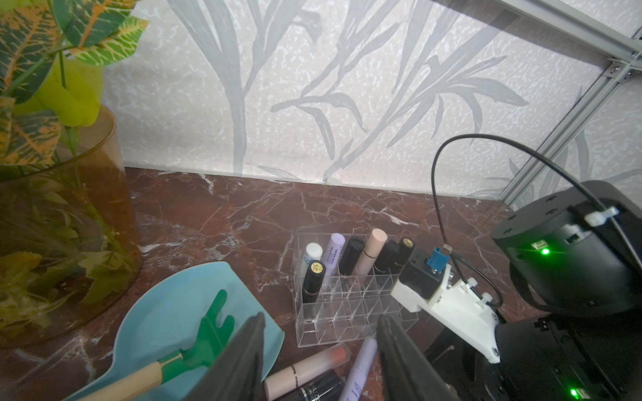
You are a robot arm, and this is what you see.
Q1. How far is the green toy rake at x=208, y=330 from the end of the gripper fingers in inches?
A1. 7.7

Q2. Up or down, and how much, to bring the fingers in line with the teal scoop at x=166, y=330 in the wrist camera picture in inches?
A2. down by 5.2

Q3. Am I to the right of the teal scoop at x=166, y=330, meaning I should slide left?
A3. yes

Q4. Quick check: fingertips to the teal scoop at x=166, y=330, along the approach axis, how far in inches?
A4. 3.5

